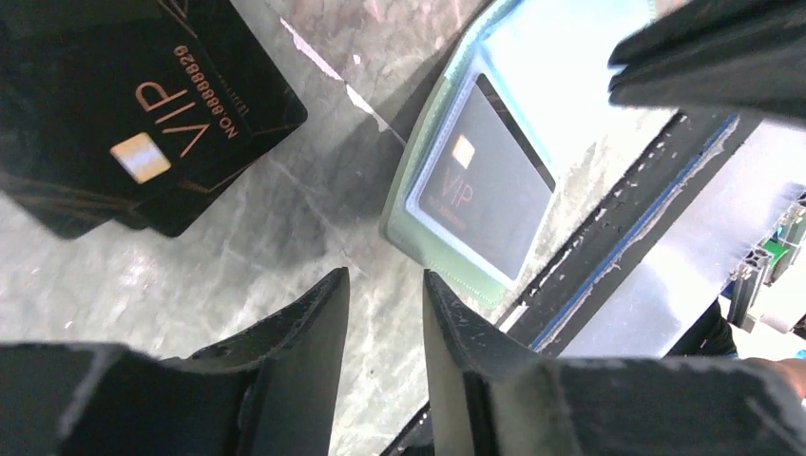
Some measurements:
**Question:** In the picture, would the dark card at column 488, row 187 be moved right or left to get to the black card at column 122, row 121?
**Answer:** Left.

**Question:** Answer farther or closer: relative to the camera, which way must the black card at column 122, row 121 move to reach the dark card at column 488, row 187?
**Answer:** Farther.

